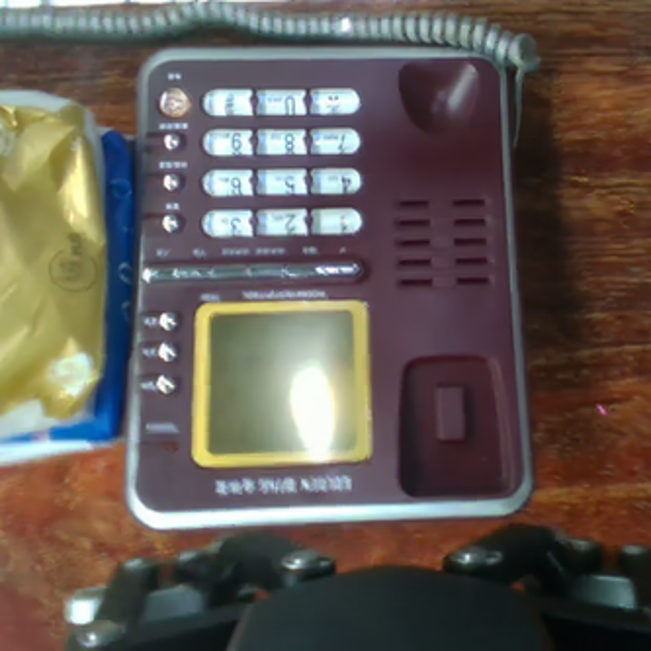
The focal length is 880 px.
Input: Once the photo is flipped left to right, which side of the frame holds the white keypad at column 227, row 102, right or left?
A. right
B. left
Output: A. right
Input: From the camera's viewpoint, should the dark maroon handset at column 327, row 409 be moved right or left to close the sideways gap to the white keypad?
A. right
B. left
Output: B. left
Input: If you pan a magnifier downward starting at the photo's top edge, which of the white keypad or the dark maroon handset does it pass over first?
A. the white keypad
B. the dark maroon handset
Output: A. the white keypad
